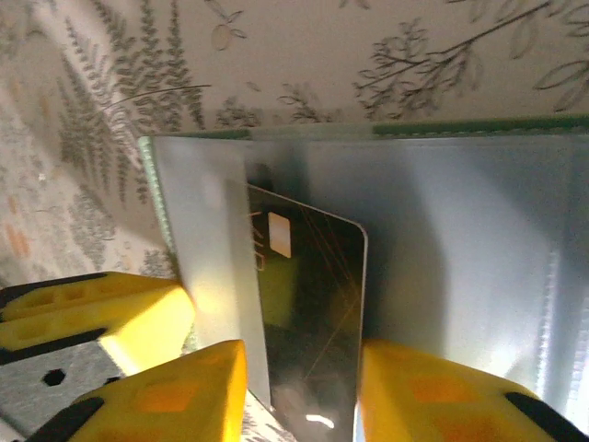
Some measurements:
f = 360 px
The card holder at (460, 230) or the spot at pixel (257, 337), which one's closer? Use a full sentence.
When the spot at pixel (257, 337) and the card holder at (460, 230) are compared by distance to the camera, the closer is the card holder at (460, 230).

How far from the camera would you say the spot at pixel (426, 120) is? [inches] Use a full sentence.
Relative to the camera, the spot at pixel (426, 120) sits at a depth of 3.3in.

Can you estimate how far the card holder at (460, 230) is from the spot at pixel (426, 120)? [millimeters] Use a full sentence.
From the spot at pixel (426, 120) to the card holder at (460, 230) it is 27mm.

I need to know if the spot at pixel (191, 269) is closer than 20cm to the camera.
yep

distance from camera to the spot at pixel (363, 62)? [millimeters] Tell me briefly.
The spot at pixel (363, 62) sits 89mm from the camera.

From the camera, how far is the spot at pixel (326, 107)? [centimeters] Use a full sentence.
Relative to the camera, the spot at pixel (326, 107) sits at a depth of 9.9cm.

